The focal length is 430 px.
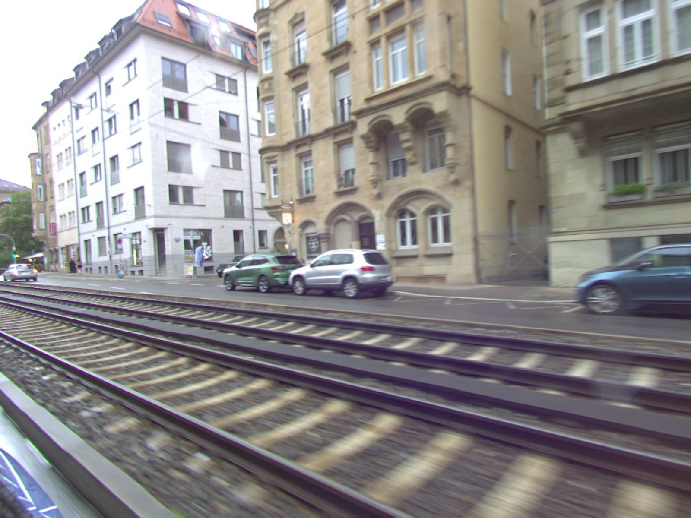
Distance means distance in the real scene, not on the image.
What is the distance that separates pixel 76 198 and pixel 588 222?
5113 cm

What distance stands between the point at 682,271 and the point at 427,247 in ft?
34.0

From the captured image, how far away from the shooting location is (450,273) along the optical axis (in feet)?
56.7

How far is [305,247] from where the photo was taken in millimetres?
23658

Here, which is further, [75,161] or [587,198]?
[75,161]

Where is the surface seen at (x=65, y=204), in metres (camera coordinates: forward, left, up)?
(50.65, 32.41, 6.17)

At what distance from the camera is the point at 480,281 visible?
1689 centimetres

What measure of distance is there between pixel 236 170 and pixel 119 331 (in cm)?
3343

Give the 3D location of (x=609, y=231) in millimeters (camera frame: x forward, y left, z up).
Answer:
(13376, -8315, 844)

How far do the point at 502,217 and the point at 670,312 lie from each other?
404 inches

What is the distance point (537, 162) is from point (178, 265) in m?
28.3

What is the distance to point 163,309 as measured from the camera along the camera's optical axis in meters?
13.8

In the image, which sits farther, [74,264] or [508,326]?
[74,264]

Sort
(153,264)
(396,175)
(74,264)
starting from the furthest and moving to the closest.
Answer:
(74,264)
(153,264)
(396,175)

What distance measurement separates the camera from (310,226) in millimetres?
23296

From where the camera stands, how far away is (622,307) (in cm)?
939

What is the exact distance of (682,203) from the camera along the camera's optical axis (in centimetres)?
1219

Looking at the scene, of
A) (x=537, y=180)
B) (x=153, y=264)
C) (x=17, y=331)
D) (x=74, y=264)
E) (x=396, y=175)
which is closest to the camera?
(x=17, y=331)

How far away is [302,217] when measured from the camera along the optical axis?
2316 cm

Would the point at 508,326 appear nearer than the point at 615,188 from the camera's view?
Yes

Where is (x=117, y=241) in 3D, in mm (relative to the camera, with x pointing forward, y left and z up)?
(40848, 21328, 1568)

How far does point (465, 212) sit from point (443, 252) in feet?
6.48

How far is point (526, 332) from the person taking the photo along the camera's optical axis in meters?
6.83
